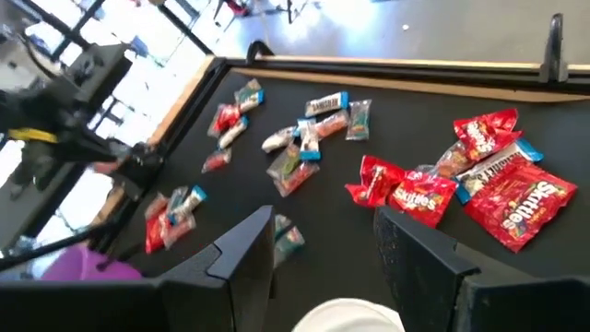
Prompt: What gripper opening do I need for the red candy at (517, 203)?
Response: Somewhere near 8.2 cm.

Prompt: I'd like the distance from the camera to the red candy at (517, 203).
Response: Close to 29.9 cm.

